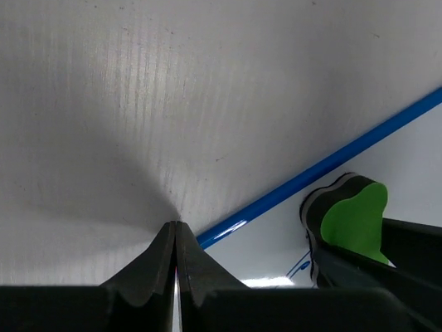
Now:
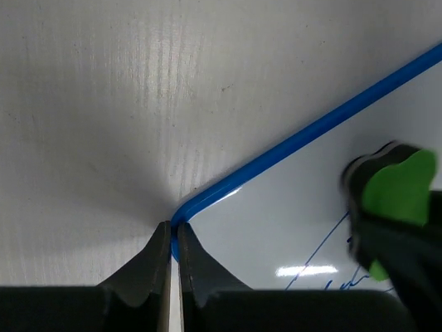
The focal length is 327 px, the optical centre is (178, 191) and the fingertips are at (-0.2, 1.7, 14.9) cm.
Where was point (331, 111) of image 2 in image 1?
[306, 174]
